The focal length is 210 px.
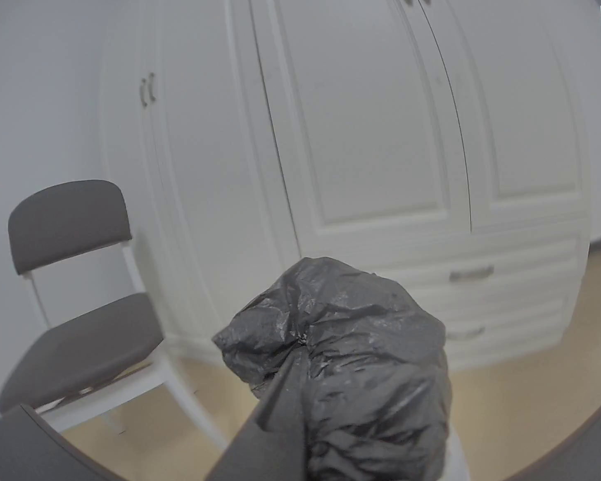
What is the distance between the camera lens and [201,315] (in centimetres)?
70.7

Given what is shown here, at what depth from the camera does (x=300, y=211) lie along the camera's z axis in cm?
49.1

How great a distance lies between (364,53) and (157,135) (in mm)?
618

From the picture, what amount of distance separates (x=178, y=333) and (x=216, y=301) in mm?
341

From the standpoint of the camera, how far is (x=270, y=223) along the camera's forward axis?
521mm

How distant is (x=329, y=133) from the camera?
42.3 cm

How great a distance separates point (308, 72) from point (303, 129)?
13.4 centimetres

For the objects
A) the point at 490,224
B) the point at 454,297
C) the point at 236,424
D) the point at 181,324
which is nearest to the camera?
the point at 490,224

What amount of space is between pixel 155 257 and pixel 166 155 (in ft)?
1.20

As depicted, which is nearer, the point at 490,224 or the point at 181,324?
the point at 490,224

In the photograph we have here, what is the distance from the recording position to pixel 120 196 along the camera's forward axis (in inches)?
20.56

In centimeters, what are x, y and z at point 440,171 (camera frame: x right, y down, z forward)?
(28.7, -14.2, 37.8)

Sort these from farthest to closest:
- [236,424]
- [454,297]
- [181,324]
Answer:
[181,324] → [236,424] → [454,297]

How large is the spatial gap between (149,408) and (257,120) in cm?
102.7

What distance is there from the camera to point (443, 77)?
0.32 meters

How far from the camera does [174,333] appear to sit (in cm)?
80.7

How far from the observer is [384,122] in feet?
1.26

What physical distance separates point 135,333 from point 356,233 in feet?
1.56

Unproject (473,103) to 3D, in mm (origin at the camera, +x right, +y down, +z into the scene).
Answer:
(356, -286, 314)

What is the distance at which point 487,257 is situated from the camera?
1.262 feet

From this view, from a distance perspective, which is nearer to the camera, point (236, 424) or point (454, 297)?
point (454, 297)

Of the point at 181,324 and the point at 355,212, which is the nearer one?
the point at 355,212

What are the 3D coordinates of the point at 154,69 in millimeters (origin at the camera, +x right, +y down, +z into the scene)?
(-483, -548, 498)
